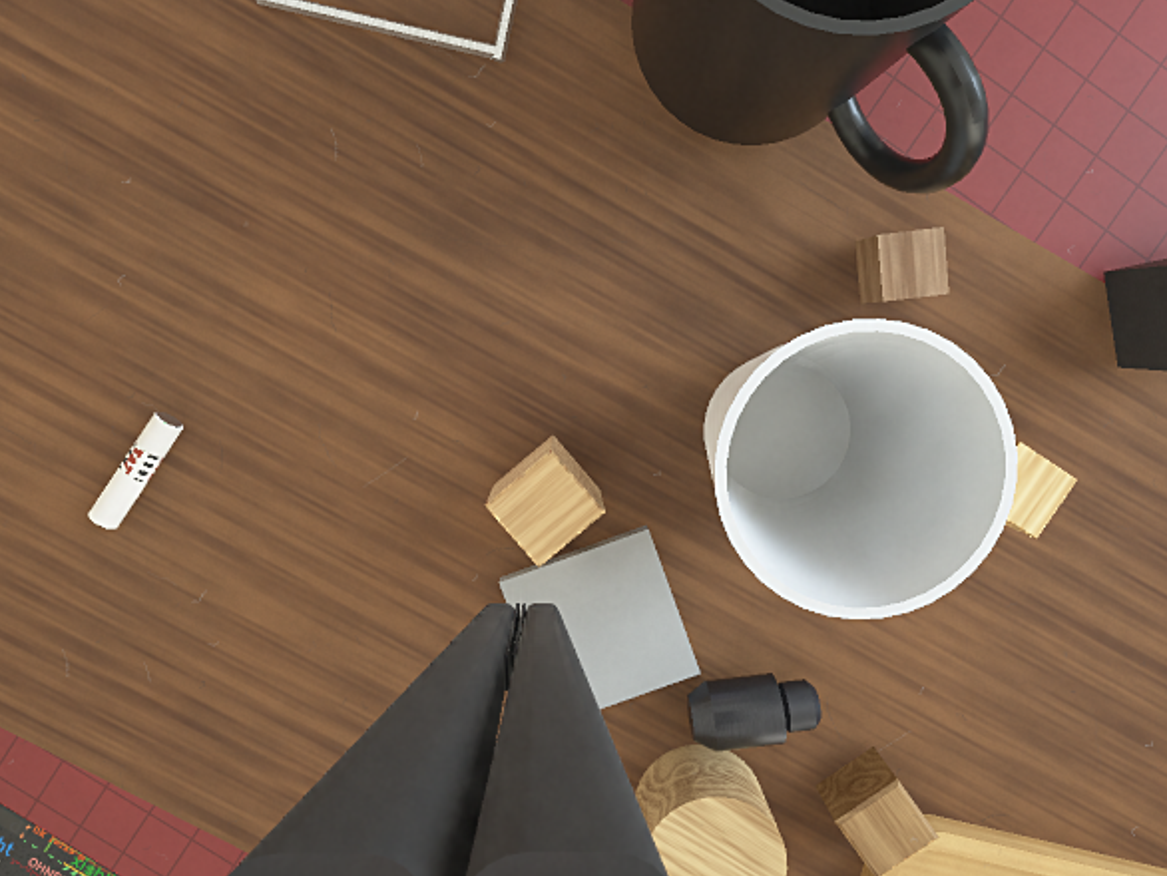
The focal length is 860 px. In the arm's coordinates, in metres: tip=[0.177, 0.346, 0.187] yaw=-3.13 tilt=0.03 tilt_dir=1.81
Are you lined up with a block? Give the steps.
Block: pixel (546, 500)
Where the gripper would land: (538, 506)
Error right in the picture ~ 0.003 m
Error up in the picture ~ 0.002 m
Picture right, in the arm's axes = (cos(yaw), sin(yaw)) = (cos(-3.13), sin(-3.13)) = (-1.000, -0.012)
Picture up, in the arm's axes = (-sin(yaw), cos(yaw)) = (0.012, -1.000)
Move = error right * picture right + error up * picture up = 0.003 * (-1.000, -0.012) + 0.002 * (0.012, -1.000) = (-0.003, -0.002) m
New position = tip + move = (0.177, 0.346) + (-0.003, -0.002) = (0.174, 0.344) m
Distance to move = sqrt((-0.003)**2 + (-0.002)**2) = 0.004 m
Lined up (within 0.02 m)? 0.004 < 0.02, so yes
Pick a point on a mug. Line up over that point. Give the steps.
Mug: pixel (809, 62)
Where the gripper would land: (538, 506)
Error right in the picture ~ 0.068 m
Error up in the picture ~ 0.120 m
Picture right, in the arm's axes = (cos(yaw), sin(yaw)) = (cos(-3.13), sin(-3.13)) = (-1.000, -0.012)
Picture up, in the arm's axes = (-sin(yaw), cos(yaw)) = (0.012, -1.000)
Move = error right * picture right + error up * picture up = 0.068 * (-1.000, -0.012) + 0.120 * (0.012, -1.000) = (-0.067, -0.121) m
New position = tip + move = (0.177, 0.346) + (-0.067, -0.121) = (0.110, 0.225) m
Distance to move = sqrt((-0.067)**2 + (-0.121)**2) = 0.138 m
Lined up before the move (within 0.02 m)? 0.138 >= 0.02, so no
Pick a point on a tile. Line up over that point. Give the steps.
Tile: pixel (614, 614)
Where the gripper would land: (538, 506)
Error right in the picture ~ 0.026 m
Error up in the picture ~ -0.046 m
Picture right, in the arm's axes = (cos(yaw), sin(yaw)) = (cos(-3.13), sin(-3.13)) = (-1.000, -0.012)
Picture up, in the arm's axes = (-sin(yaw), cos(yaw)) = (0.012, -1.000)
Move = error right * picture right + error up * picture up = 0.026 * (-1.000, -0.012) + (-0.046) * (0.012, -1.000) = (-0.027, 0.046) m
New position = tip + move = (0.177, 0.346) + (-0.027, 0.046) = (0.150, 0.392) m
Distance to move = sqrt((-0.027)**2 + 0.046**2) = 0.053 m
Lined up before the move (within 0.02 m)? 0.053 >= 0.02, so no
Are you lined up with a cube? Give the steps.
Cube: pixel (903, 265)
Where the gripper would land: (538, 506)
Error right in the picture ~ 0.120 m
Error up in the picture ~ 0.077 m
Picture right, in the arm's axes = (cos(yaw), sin(yaw)) = (cos(-3.13), sin(-3.13)) = (-1.000, -0.012)
Picture up, in the arm's axes = (-sin(yaw), cos(yaw)) = (0.012, -1.000)
Move = error right * picture right + error up * picture up = 0.120 * (-1.000, -0.012) + 0.077 * (0.012, -1.000) = (-0.119, -0.078) m
New position = tip + move = (0.177, 0.346) + (-0.119, -0.078) = (0.058, 0.268) m
Distance to move = sqrt((-0.119)**2 + (-0.078)**2) = 0.142 m
Lined up (within 0.02 m)? 0.142 >= 0.02, so no
